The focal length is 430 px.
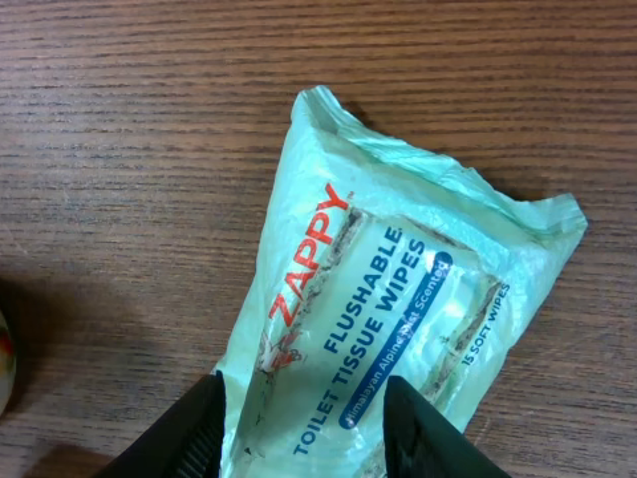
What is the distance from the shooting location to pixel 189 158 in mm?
130

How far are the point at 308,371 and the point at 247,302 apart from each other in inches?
1.35

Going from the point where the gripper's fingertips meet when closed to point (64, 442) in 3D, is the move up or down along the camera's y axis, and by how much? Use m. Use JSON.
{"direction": "down", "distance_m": 0.034}

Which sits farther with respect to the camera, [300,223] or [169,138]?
[169,138]

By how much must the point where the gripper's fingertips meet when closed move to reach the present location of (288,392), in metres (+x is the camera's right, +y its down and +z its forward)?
(-0.004, 0.002, 0.007)

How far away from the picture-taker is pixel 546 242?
0.10 m

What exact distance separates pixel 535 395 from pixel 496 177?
0.06 meters

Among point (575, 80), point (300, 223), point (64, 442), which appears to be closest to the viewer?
point (300, 223)

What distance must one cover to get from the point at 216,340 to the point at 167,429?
67 millimetres

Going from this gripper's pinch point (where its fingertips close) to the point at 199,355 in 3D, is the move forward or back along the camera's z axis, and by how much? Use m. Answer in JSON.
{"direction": "forward", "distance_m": 0.040}

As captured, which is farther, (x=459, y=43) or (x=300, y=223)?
(x=459, y=43)

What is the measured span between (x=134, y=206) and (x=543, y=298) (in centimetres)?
11.8

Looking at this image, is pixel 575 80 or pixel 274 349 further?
pixel 575 80

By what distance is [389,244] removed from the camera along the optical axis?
0.10 metres

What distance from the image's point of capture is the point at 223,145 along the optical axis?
5.07 inches

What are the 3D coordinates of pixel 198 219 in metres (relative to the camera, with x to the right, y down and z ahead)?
(-0.037, -0.006, 0.131)

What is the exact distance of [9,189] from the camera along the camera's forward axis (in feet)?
0.45

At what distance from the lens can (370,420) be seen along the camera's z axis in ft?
0.35

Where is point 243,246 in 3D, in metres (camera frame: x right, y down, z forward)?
(-0.023, 0.002, 0.131)

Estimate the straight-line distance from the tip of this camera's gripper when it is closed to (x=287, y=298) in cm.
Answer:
2.2

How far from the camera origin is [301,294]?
9.7 centimetres

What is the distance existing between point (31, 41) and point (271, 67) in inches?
3.07

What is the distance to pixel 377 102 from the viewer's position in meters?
0.12

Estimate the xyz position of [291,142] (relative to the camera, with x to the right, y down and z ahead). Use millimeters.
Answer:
(-7, -24, 105)

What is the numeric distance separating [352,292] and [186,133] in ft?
0.24

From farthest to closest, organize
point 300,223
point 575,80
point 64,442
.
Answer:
1. point 64,442
2. point 575,80
3. point 300,223

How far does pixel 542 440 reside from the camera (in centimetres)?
12.8
